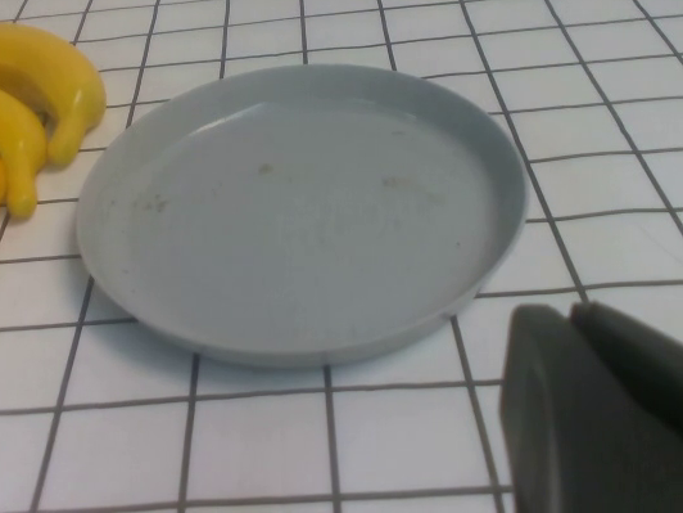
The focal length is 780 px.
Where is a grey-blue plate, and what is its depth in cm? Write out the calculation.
Location: (292, 216)
Opposite edges: (78, 216), (524, 216)
Size in pixels = 524 − 78 = 446 px
True size ≈ 18.8 cm
Depth = focal length × true size ÷ size in pixels = 780 × 18.8 ÷ 446 = 32.9 cm
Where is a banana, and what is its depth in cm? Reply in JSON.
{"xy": [21, 59], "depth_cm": 42.9}
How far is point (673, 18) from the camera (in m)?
0.442
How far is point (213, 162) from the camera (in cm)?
38.5
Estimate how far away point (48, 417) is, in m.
0.285
